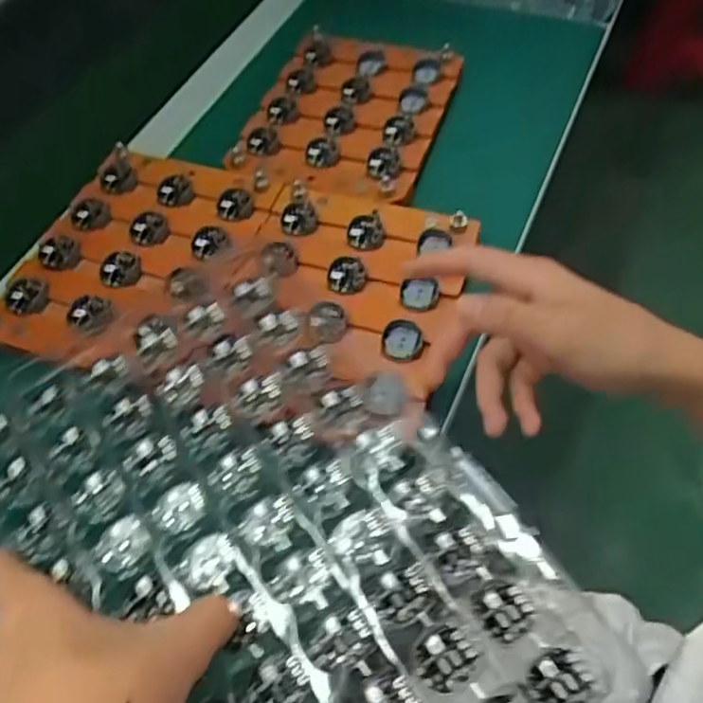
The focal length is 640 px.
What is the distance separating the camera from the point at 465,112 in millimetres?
600

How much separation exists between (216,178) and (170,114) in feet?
1.968

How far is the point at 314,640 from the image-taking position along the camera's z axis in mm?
270

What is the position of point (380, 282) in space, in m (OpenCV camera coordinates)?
(0.019, -0.046, 0.423)

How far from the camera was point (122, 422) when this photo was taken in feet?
1.088

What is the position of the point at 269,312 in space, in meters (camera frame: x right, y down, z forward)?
(-0.047, -0.023, 0.369)

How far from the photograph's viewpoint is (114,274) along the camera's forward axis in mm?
432

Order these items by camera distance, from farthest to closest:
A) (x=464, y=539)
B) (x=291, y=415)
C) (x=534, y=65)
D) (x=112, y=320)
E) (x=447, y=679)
1. (x=534, y=65)
2. (x=112, y=320)
3. (x=291, y=415)
4. (x=464, y=539)
5. (x=447, y=679)

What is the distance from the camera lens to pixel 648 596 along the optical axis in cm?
108.8

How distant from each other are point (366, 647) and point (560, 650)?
78 millimetres

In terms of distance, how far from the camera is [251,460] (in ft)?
1.040

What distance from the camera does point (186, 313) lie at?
15.31 inches

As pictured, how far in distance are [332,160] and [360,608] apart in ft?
1.106

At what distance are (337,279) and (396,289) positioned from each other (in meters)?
0.039

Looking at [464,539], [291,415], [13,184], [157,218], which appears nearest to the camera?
[464,539]

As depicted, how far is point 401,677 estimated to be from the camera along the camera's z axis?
0.259 m

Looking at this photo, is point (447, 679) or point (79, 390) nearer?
point (447, 679)

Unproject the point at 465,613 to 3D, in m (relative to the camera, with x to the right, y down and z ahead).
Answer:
(0.048, 0.110, 0.269)

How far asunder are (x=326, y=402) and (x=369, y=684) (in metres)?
0.134

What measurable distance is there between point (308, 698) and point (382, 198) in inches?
12.80

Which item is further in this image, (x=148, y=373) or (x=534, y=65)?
(x=534, y=65)

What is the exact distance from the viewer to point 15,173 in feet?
2.807

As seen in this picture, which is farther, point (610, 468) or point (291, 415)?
point (610, 468)
